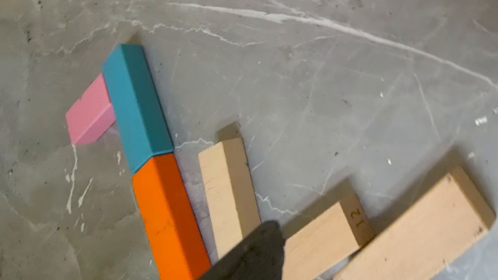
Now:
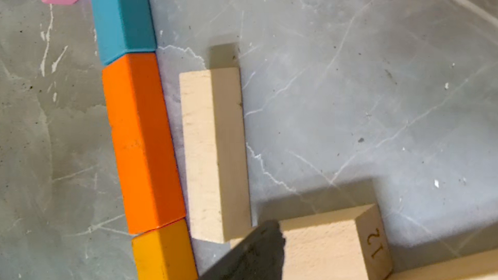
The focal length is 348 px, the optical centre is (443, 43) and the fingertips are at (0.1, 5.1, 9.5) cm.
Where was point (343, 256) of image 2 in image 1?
[336, 231]
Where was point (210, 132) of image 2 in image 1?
[227, 188]
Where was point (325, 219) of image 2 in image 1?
[319, 215]
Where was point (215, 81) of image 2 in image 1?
[226, 149]
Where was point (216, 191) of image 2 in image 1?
[238, 230]
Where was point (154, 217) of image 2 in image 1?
[189, 278]
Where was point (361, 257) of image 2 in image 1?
[348, 226]
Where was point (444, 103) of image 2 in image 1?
[382, 106]
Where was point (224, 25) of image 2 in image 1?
[226, 111]
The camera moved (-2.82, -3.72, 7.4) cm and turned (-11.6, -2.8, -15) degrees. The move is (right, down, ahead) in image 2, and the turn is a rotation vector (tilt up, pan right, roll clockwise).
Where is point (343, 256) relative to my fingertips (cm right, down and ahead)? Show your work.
Match in image 1: (336, 231)
Lens distortion: small
Without the rotation = (336, 231) rotated by (11.6, 2.8, 15) degrees = (329, 119)
Disparity in y = 119 - 256 = -137 px
Pixels from centre = 119 - 43 = 76 px
Depth = (focal length * move down - pixels from centre * move ahead) / disparity = (348 * (-3.72) - 76 * 7.4) / (-137) = (-1294.56 - 562.4) / (-137) = -1856.96 / (-137) = 13.6 cm
Right of the camera: about -3.9 cm
Down from the camera: about 7.8 cm
From the fingertips = (right, down, depth) - fingertips = (-3.9, 7.8, 13.6) - (0.1, 5.1, 9.5) = (-4.0, 2.7, 4.1) cm
Is that point where the fingertips would close? no
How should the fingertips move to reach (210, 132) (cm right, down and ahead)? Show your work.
Match in image 1: (227, 188)
Lens distortion: small, but non-square pixels can throw off triangulation
Depth: about 16.3 cm
Right of the camera: about -11.0 cm
Down from the camera: about 3.9 cm
From the fingertips = (right, down, depth) - fingertips = (-11.0, 3.9, 16.3) - (0.1, 5.1, 9.5) = (-11.1, -1.2, 6.8) cm
Is that point where the fingertips would close? no
